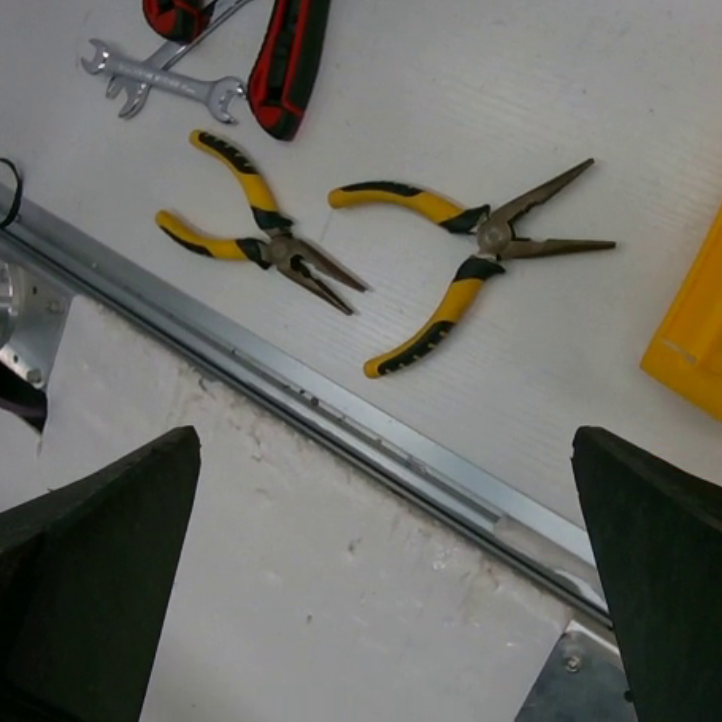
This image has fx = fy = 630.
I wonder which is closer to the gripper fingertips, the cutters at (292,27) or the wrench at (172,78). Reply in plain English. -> Pretty sure it's the cutters.
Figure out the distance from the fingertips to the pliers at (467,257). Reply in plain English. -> Roughly 20 centimeters.
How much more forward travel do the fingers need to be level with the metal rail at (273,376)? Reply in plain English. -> Looks like 17 centimeters.
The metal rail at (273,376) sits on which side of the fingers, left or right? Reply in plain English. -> It's left for the metal rail at (273,376).
